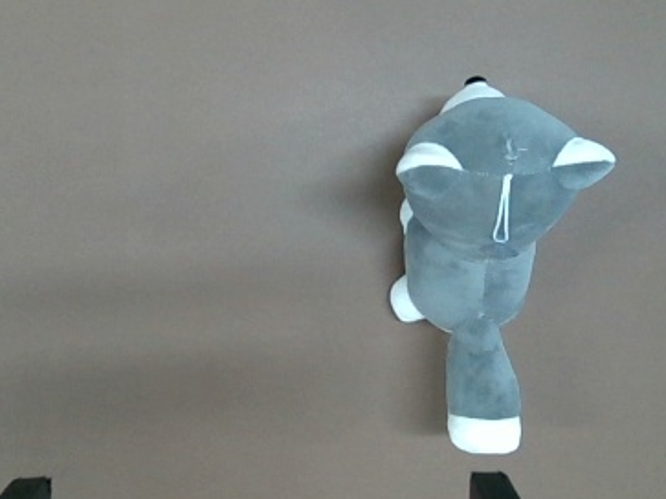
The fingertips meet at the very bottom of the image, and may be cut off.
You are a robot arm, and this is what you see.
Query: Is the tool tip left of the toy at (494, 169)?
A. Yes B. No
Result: A. Yes
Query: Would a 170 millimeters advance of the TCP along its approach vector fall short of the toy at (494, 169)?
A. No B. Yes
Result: B. Yes
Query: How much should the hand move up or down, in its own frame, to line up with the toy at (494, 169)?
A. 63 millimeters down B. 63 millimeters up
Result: B. 63 millimeters up
